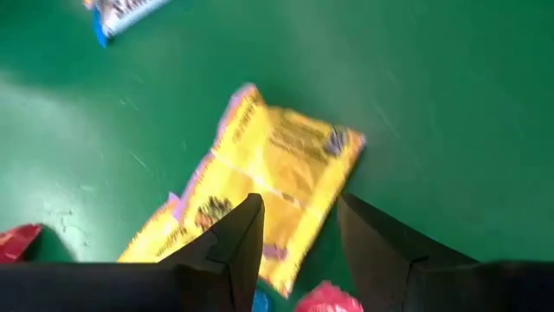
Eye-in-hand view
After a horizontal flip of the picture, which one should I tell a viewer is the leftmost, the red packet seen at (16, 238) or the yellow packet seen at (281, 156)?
The yellow packet.

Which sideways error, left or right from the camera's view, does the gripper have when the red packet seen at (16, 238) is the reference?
Right.

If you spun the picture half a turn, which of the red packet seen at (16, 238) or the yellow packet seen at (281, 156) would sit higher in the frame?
The red packet.

